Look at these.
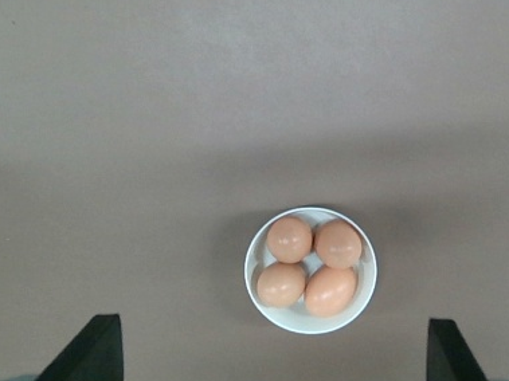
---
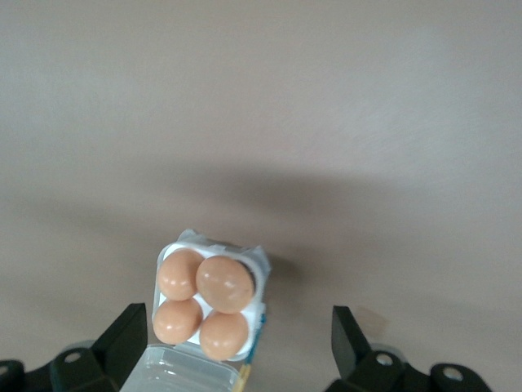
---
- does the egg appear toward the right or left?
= left
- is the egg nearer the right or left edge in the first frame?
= right
